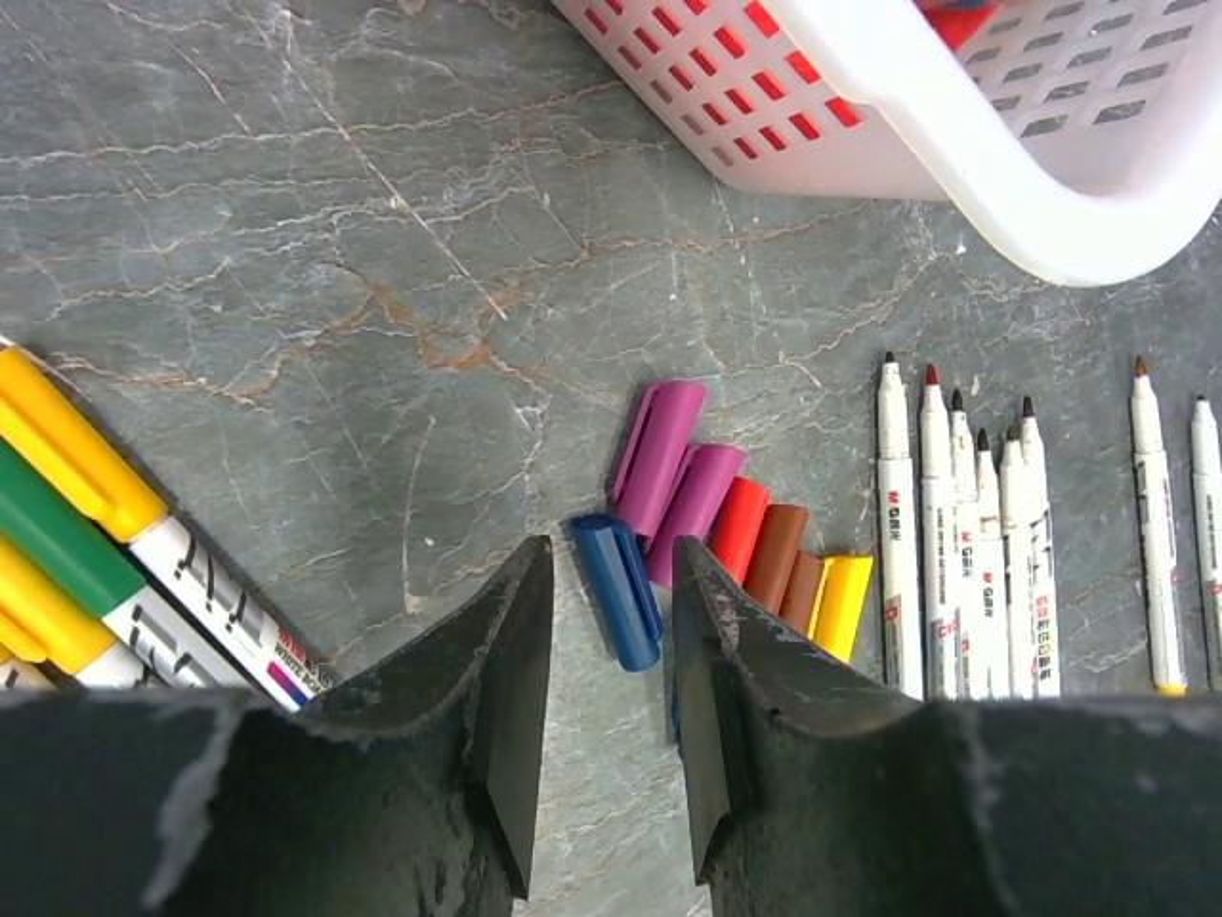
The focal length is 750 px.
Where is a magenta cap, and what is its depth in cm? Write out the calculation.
Position in the image: (669, 411)
Opposite edges: (630, 527), (679, 380)
Size in the image = √((679 - 630)² + (527 - 380)²) = 155 px
Actual size ≈ 3.9 cm
Depth = focal length · actual size / size in the image = 750 · 3.9 / 155 = 18.9 cm
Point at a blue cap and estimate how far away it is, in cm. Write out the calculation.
Position in the image: (608, 553)
Opposite edges: (594, 515), (650, 666)
Size in the image = √((650 - 594)² + (666 - 515)²) = 161 px
Actual size ≈ 4.2 cm
Depth = focal length · actual size / size in the image = 750 · 4.2 / 161 = 19.6 cm
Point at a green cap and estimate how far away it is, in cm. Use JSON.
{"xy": [41, 520], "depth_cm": 13.6}
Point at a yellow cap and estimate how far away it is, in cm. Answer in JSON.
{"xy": [44, 428], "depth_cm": 13.7}
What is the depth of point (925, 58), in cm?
9.7
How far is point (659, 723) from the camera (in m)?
0.20
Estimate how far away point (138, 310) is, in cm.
15.1
